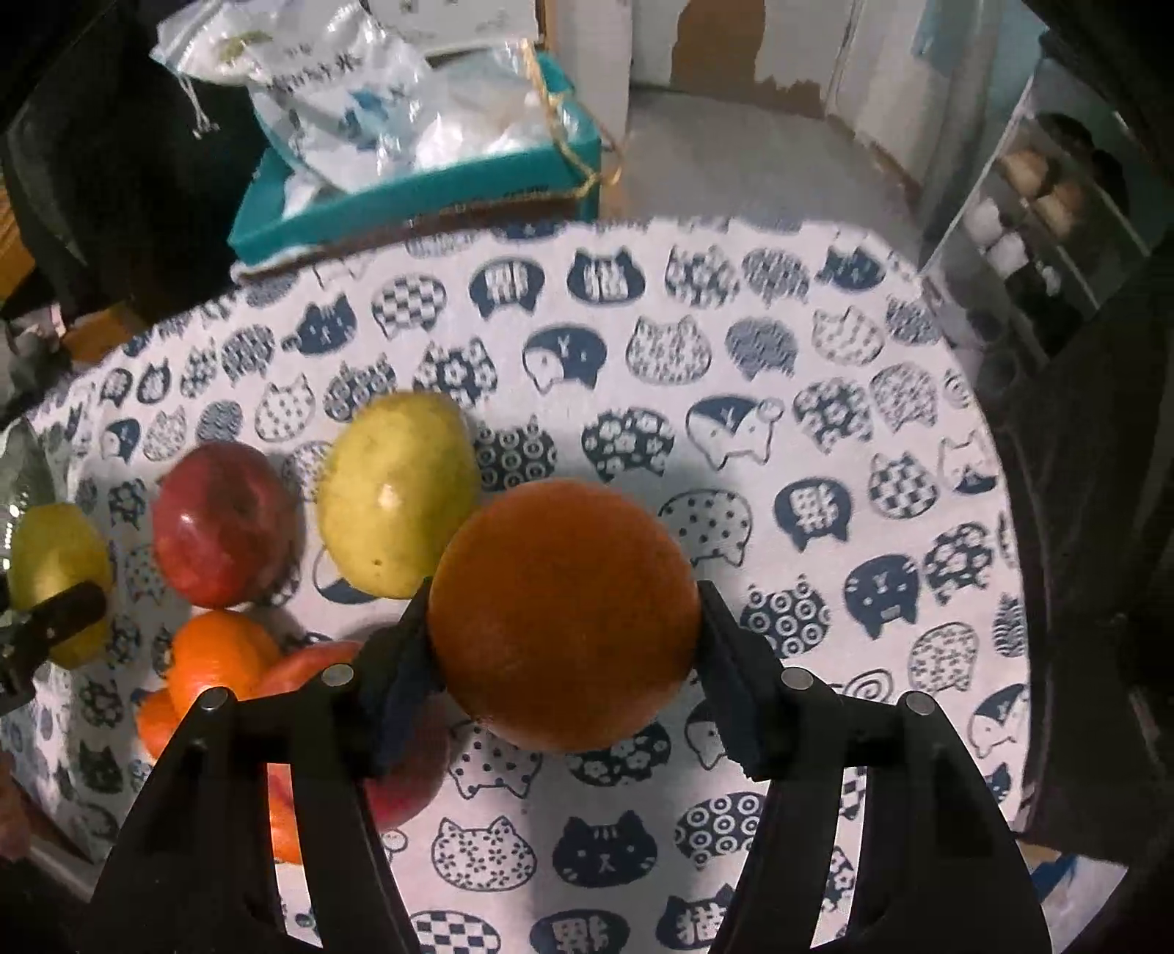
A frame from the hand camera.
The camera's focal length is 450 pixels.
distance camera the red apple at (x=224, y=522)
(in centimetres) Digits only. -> 13.9
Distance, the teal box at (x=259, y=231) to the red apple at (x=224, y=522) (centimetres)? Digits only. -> 31.0
